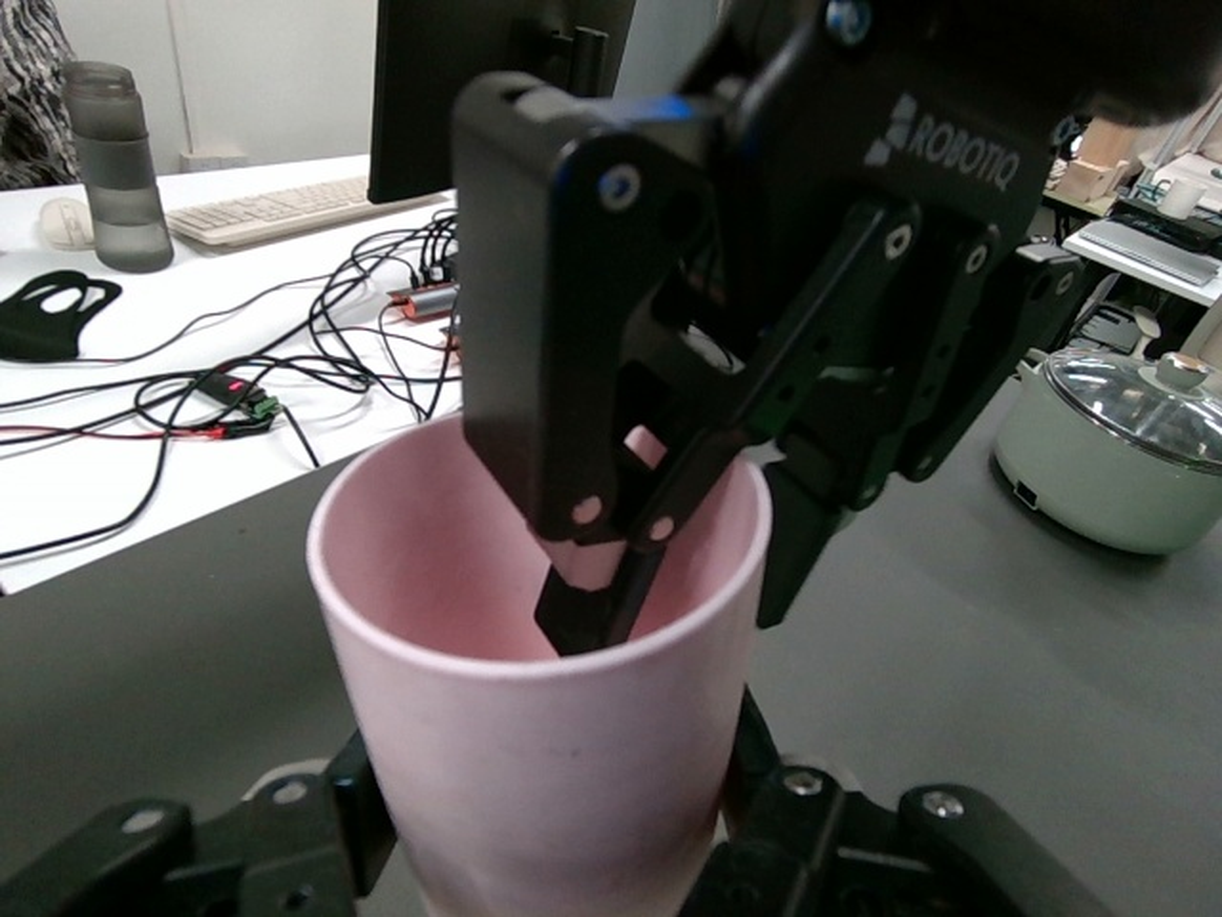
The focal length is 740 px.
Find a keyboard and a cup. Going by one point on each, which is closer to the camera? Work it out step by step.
Keyboard: pixel (277, 214), depth: about 102.8 cm
Cup: pixel (548, 784), depth: about 8.9 cm
Compare the depths: 8.9 < 102.8
Answer: cup
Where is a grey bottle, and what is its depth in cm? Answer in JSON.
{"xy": [104, 104], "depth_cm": 77.3}
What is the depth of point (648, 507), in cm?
11.9
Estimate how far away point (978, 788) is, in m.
0.553
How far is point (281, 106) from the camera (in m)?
2.176
